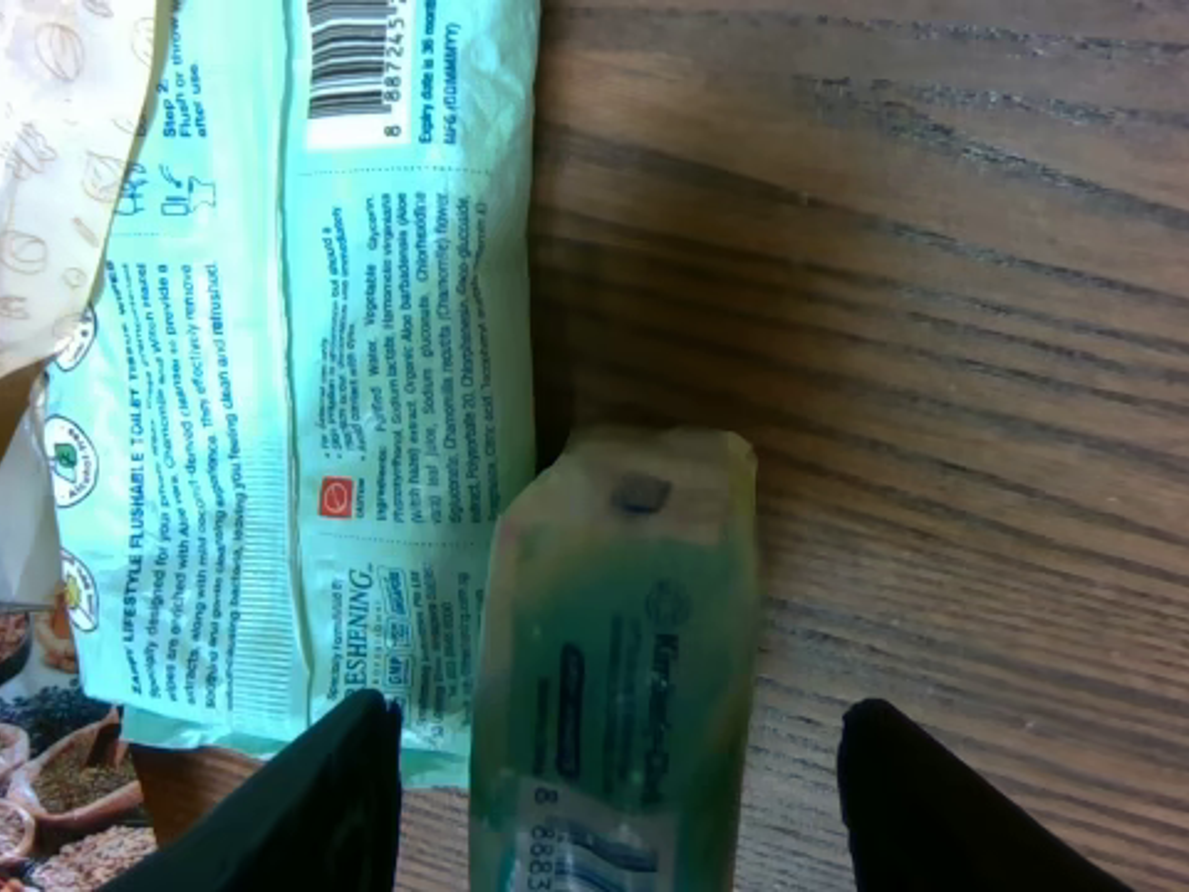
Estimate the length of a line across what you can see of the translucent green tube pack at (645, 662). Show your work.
True size ≈ 2.7 cm
Edge pixels: (481, 655), (753, 667)
Size in pixels = √((753 - 481)² + (667 - 655)²) = 272 px
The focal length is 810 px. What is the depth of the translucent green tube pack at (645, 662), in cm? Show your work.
Depth = focal length · true size / size in pixels = 810 · 2.7 / 272 = 8.0 cm
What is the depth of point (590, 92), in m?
0.114
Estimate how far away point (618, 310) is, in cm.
12.0
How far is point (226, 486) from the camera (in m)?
0.111
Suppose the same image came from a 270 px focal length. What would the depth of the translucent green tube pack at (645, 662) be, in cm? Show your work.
Depth = focal length · true size / size in pixels = 270 · 2.7 / 272 = 2.7 cm
